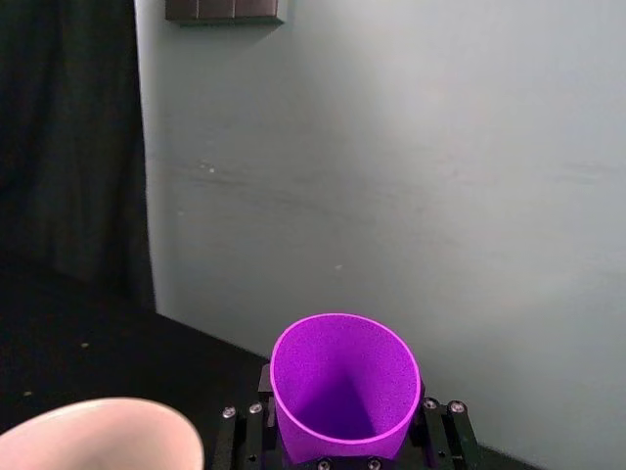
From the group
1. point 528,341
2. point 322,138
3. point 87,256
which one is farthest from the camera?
point 87,256

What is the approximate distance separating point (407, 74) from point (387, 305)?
40.9cm

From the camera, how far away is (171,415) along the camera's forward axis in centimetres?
27.5

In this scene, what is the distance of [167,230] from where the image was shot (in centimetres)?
93.8

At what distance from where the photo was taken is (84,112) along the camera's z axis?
0.792 meters

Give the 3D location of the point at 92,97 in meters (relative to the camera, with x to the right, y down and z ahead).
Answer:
(-0.455, -0.286, 0.790)

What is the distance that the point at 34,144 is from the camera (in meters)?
0.765

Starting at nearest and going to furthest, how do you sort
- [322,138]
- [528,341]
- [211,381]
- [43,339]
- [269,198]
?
[211,381] → [43,339] → [528,341] → [322,138] → [269,198]

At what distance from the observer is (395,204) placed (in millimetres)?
684

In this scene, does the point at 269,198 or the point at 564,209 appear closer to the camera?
the point at 564,209

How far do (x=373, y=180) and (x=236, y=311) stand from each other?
44.2 centimetres

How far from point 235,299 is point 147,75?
0.555 metres

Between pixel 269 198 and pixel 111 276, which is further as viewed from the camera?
pixel 111 276

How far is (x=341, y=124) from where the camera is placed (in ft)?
2.303

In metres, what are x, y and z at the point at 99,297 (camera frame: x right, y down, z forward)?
(-0.329, 0.095, 0.592)

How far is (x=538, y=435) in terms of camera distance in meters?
0.652

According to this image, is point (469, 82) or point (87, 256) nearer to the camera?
point (469, 82)

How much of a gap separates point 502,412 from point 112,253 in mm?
848

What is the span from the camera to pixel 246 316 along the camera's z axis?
879 millimetres

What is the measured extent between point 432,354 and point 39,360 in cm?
60.2

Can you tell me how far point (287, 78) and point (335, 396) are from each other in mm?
681

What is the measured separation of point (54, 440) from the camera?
0.256m

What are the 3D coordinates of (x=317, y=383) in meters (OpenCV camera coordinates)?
(0.002, 0.063, 0.165)
